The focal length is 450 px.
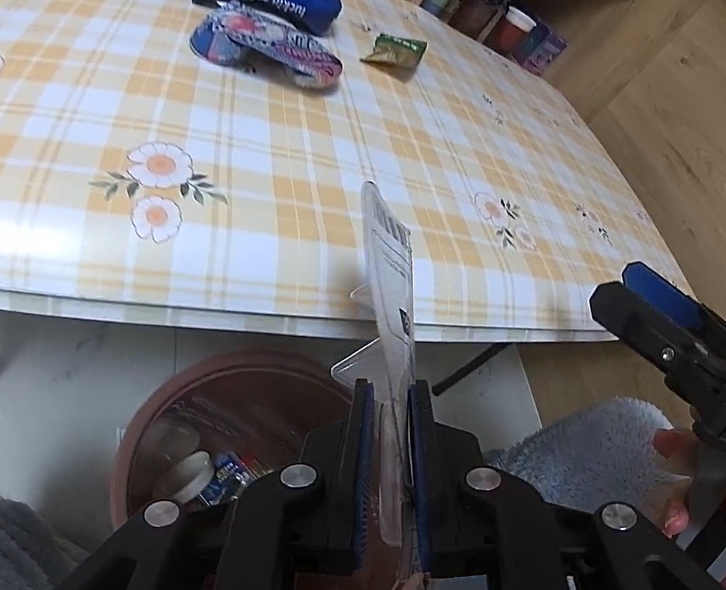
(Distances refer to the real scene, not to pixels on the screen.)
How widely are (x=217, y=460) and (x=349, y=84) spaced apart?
0.458m

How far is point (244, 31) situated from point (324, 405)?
343mm

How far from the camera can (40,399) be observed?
52.1cm

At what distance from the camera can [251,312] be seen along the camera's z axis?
23.2 centimetres

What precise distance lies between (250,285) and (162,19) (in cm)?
26.8

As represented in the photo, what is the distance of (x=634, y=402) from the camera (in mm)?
355

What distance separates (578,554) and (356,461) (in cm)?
4.6

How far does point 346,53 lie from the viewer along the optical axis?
1.349ft

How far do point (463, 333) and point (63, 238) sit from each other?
0.258 meters

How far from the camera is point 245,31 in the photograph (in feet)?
1.009

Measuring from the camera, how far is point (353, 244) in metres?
0.267

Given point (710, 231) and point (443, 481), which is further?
point (710, 231)

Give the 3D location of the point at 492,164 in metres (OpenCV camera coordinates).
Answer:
(0.130, -0.131, 0.422)

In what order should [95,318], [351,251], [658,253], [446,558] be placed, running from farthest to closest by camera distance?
[658,253] → [351,251] → [95,318] → [446,558]

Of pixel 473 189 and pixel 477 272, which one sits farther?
pixel 473 189

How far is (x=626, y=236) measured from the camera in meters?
0.534

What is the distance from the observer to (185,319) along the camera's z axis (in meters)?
0.220

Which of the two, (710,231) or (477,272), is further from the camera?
(710,231)

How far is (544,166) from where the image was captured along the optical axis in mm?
502

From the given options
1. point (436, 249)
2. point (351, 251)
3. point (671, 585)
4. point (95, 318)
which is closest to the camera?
point (671, 585)

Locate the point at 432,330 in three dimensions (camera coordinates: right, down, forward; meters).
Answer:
(0.046, 0.024, 0.294)

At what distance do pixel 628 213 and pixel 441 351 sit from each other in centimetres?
48.5

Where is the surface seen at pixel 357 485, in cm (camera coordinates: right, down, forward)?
(-0.1, 3.6, 7.9)
